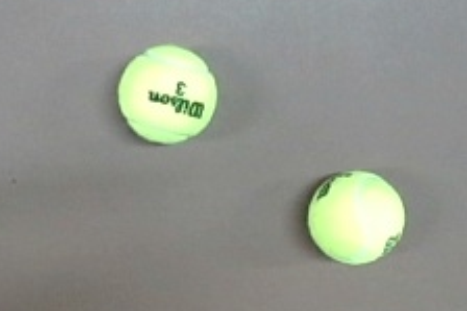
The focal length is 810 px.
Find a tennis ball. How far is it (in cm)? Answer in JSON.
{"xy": [169, 90], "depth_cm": 54.5}
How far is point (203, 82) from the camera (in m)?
0.554
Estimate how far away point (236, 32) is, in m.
0.601
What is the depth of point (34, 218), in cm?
62.0
